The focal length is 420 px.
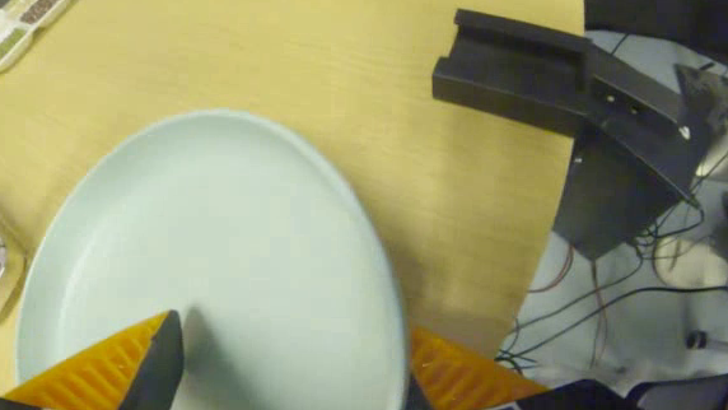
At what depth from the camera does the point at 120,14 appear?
0.303 meters

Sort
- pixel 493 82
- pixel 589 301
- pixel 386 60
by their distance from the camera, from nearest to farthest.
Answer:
pixel 493 82, pixel 386 60, pixel 589 301

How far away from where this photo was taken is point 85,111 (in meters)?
0.255

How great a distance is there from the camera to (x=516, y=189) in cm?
18.4

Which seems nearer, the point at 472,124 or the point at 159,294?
the point at 159,294

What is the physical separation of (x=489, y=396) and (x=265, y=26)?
0.275 m

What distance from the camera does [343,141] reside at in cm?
20.9

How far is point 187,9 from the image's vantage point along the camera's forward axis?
0.927 feet

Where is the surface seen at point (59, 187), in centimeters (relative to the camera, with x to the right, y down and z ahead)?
(-20.5, -0.8, 22.9)

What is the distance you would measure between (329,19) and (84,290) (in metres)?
0.239

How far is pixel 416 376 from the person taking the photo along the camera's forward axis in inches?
4.33

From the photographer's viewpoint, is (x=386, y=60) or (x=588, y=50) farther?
(x=386, y=60)

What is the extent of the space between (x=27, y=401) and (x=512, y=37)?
0.252 m

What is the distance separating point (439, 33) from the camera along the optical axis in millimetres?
229

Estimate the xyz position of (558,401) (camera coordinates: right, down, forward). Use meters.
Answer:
(0.048, 0.053, 0.080)

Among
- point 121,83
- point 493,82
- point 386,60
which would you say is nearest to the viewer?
point 493,82

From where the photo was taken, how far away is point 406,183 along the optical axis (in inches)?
7.64

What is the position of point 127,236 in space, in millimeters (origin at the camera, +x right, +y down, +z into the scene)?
(-111, 20, 175)

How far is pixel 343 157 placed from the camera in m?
0.205

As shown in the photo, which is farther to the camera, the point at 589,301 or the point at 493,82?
the point at 589,301

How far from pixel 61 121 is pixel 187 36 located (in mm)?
128

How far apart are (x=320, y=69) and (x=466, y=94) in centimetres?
9.1

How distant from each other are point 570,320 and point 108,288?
0.894 metres
